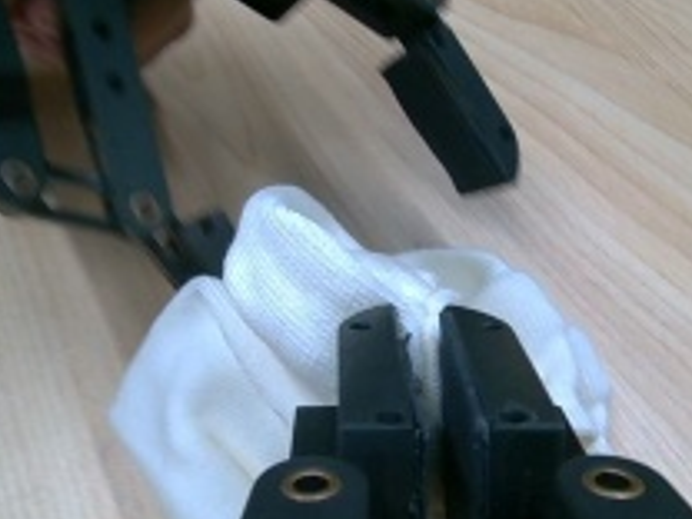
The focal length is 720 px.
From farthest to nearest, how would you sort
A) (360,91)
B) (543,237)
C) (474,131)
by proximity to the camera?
(360,91) > (543,237) > (474,131)

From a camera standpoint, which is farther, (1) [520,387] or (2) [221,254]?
(2) [221,254]

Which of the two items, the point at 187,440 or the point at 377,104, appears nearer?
the point at 187,440

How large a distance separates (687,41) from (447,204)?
0.399ft

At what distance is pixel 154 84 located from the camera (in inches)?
10.06

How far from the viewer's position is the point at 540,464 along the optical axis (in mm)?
73

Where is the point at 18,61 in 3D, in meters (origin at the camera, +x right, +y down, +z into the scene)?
(-0.060, -0.036, 0.136)

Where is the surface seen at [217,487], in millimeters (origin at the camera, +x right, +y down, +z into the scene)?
(-22, 39, 122)

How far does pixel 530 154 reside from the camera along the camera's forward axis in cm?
22.5

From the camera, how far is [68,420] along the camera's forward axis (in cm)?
17.0

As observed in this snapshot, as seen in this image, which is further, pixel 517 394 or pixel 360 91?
pixel 360 91

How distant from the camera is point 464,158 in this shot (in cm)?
17.5

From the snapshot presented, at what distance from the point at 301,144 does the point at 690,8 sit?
161 millimetres

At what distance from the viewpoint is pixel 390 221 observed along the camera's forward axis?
209mm

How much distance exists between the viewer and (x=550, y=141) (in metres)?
0.228

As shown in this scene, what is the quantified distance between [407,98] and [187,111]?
9.4cm

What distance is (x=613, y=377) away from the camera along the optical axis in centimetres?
17.1

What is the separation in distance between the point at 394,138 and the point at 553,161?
0.164 ft

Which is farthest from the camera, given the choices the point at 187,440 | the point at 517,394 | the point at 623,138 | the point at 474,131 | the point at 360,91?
the point at 360,91

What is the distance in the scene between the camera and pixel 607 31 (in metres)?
0.267

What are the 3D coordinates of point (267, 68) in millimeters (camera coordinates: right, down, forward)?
(-27, -66, 259)

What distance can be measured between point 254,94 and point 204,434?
0.493 feet

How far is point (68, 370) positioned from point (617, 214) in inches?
6.09
